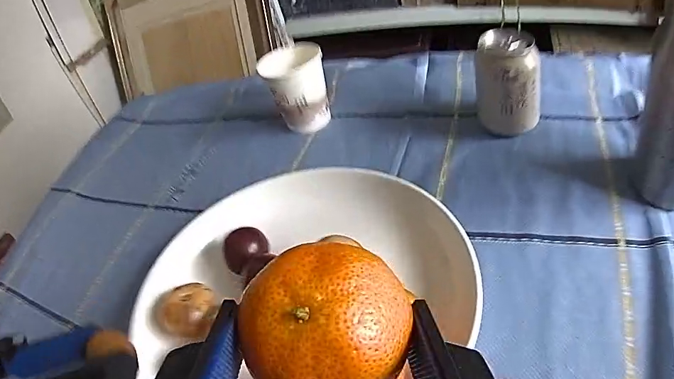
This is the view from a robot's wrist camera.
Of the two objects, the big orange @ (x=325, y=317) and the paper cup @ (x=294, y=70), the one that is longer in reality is the paper cup.
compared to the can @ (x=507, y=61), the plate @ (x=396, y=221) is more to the left in this shot.
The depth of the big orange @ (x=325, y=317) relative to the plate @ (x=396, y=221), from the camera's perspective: closer.
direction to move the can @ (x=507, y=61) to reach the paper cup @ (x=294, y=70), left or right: left
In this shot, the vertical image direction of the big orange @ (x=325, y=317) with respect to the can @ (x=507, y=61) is down.
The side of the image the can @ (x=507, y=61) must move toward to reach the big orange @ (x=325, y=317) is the left.
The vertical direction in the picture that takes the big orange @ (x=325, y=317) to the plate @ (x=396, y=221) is up.
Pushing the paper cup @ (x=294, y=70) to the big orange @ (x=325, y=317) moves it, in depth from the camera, closer
